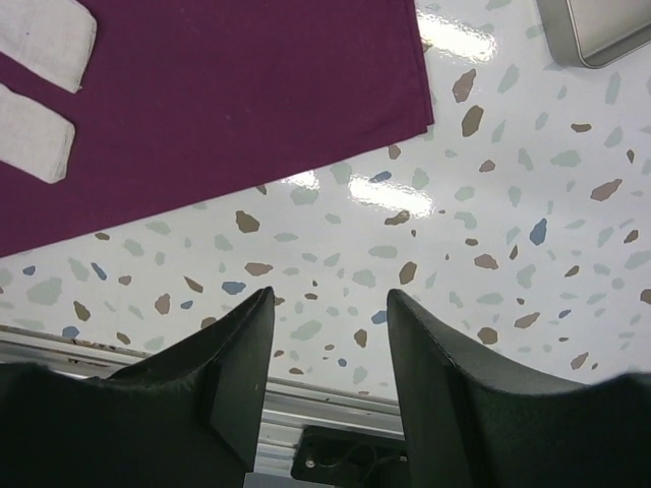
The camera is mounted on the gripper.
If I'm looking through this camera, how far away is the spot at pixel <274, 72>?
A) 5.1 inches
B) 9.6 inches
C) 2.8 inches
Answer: B) 9.6 inches
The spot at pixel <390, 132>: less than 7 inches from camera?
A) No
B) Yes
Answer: A) No
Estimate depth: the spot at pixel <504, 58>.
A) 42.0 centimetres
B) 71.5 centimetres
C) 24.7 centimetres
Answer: C) 24.7 centimetres
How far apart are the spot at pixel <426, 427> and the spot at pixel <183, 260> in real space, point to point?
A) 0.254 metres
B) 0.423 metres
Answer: A) 0.254 metres
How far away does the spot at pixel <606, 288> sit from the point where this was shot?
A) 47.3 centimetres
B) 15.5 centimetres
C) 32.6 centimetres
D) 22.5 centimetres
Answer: C) 32.6 centimetres
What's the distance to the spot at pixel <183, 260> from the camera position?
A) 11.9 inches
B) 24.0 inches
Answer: A) 11.9 inches
